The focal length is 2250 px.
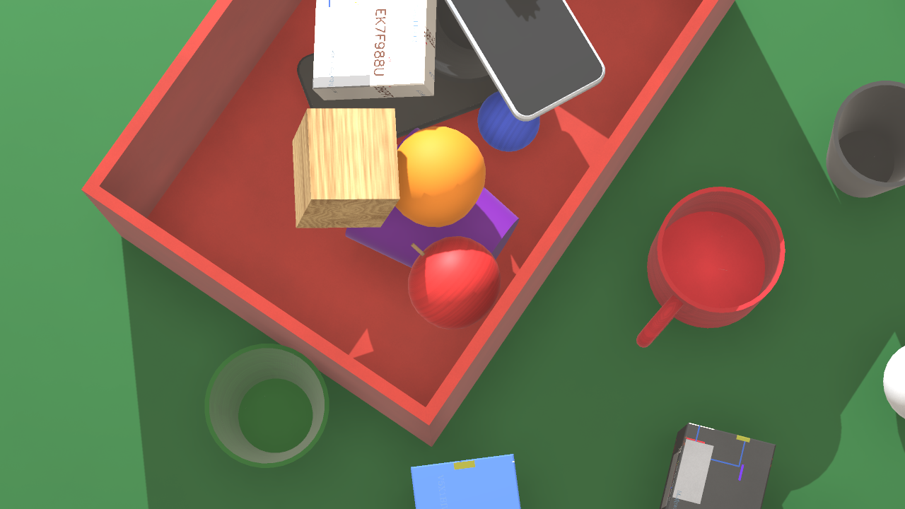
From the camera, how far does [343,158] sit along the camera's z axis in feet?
4.57

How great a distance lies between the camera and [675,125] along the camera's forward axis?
1569 mm

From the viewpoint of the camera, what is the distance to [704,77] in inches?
62.01

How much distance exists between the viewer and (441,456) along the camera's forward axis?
153.2 centimetres

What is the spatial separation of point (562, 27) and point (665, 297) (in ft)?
0.65

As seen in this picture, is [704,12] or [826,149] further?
[826,149]

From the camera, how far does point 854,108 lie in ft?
4.95

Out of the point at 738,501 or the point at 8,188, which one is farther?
the point at 8,188

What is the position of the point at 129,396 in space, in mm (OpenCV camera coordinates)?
(-221, 98, 1539)

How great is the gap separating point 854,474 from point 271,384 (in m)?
0.40

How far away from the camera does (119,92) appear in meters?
1.57

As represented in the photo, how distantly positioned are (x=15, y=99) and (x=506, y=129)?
347mm

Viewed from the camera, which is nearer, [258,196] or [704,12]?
[704,12]

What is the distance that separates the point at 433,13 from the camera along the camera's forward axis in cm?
144.7

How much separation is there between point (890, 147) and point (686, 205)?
16.6 cm

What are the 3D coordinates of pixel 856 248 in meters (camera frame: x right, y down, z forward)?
(0.280, -0.004, 1.555)

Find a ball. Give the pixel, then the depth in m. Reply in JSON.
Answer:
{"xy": [504, 126], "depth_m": 1.525}

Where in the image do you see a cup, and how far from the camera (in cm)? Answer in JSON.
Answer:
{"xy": [869, 141], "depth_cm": 156.4}

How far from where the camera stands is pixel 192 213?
5.106 feet
